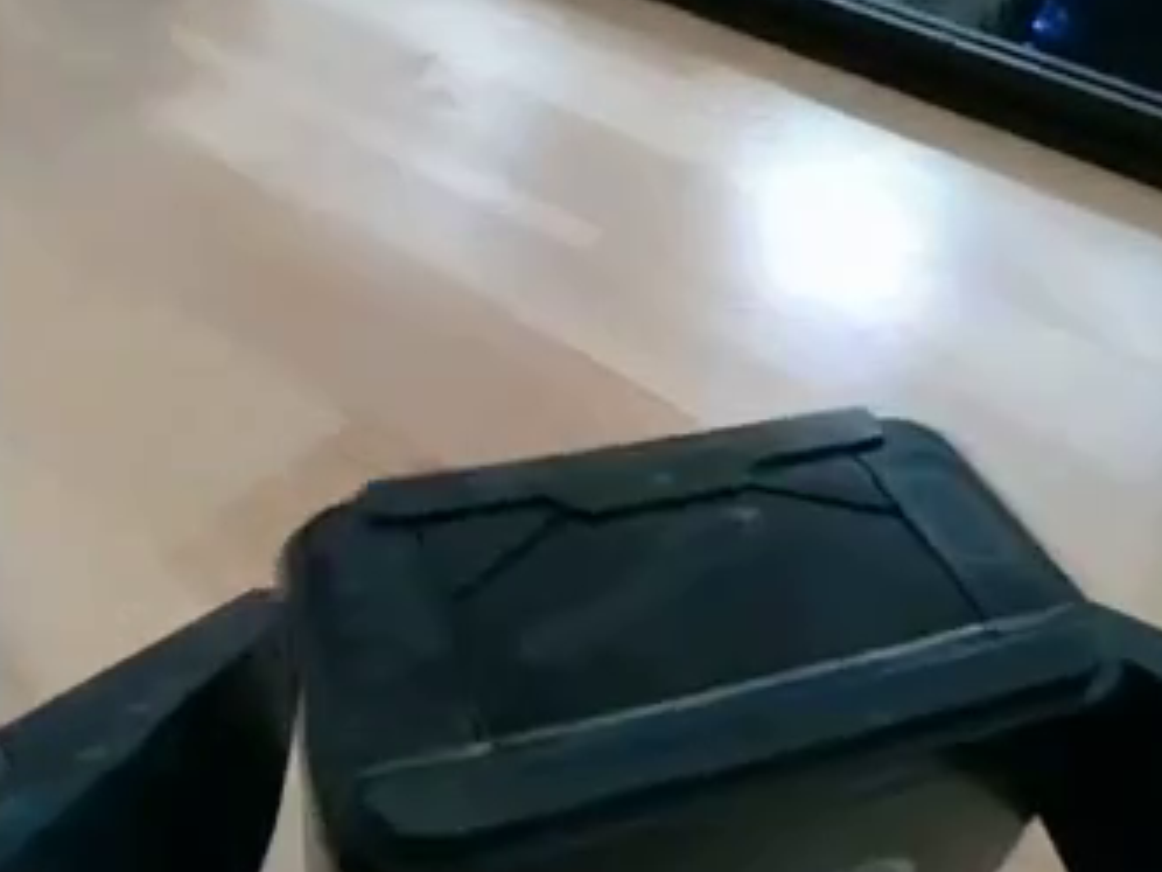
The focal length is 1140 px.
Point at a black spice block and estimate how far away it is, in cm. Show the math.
Location: (652, 712)
Opposite edges: (314, 787), (991, 732)
Size in the image = √((991 - 314)² + (787 - 732)²) = 679 px
True size ≈ 4.4 cm
Depth = focal length · true size / size in the image = 1140 · 4.4 / 679 = 7.4 cm
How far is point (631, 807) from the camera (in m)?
0.068
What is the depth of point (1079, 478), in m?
0.228
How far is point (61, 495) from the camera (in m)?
0.194
